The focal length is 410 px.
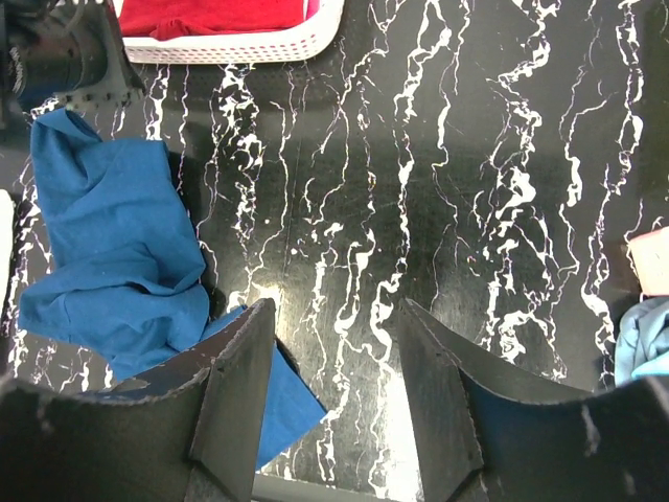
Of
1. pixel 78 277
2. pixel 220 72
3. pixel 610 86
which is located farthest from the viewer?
pixel 220 72

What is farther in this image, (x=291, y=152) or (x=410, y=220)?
(x=291, y=152)

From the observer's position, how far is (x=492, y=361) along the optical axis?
0.290 feet

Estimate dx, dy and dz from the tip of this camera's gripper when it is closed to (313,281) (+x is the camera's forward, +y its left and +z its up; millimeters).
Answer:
(320, 27, -11)

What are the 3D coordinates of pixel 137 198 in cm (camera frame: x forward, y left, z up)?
(47.4, 23.4, 6.7)

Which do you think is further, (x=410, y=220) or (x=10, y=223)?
(x=10, y=223)

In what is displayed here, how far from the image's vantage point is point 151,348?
0.449 meters

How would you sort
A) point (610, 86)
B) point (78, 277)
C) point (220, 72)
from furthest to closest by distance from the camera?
point (220, 72)
point (78, 277)
point (610, 86)

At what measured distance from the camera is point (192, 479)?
0.069 metres

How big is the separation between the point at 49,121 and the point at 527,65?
21.46 inches

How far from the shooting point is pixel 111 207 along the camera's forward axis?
483 mm

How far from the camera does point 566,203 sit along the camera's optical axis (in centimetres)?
42.8

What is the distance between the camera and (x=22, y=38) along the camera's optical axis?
274mm

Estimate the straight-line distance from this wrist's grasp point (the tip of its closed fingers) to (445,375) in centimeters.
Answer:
7.0

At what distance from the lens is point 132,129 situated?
52.4cm

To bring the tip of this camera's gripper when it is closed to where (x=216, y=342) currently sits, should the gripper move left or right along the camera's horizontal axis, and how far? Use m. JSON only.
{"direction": "left", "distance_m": 0.028}

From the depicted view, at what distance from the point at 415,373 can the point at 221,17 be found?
471mm

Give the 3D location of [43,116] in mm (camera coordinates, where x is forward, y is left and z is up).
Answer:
(466, 340, 160)

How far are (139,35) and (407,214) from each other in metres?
0.362

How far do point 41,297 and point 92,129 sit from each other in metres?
0.215

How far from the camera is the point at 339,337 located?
18.09 inches

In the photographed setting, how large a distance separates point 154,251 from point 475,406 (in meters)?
0.492

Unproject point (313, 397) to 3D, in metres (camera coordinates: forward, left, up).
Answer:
(0.457, 0.029, -0.159)

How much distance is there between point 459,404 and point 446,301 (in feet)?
1.247

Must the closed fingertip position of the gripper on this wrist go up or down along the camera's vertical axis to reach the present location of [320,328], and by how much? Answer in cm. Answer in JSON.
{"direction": "down", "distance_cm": 6.4}

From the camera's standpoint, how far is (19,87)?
277mm

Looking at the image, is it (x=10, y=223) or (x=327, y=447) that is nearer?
(x=327, y=447)
